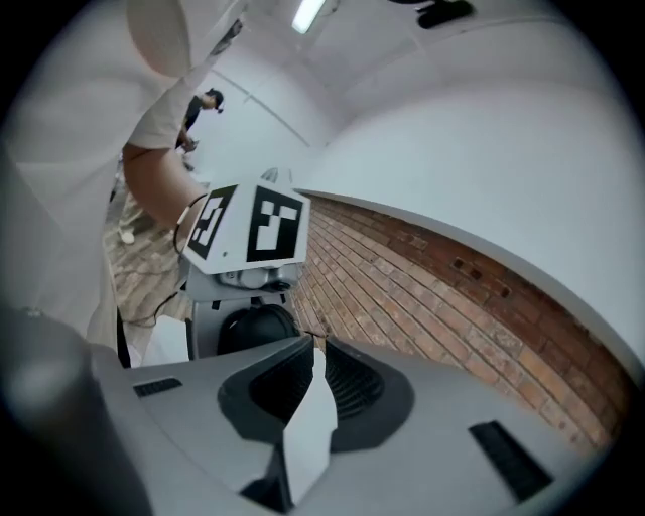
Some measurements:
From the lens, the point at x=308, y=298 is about 94.4 centimetres away.
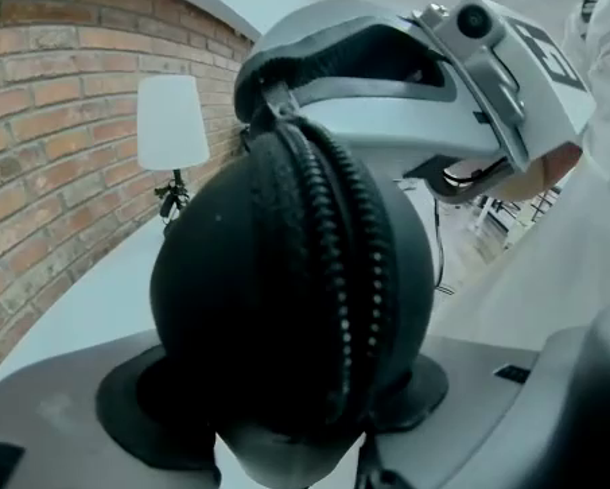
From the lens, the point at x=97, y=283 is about 31.0 centimetres away.
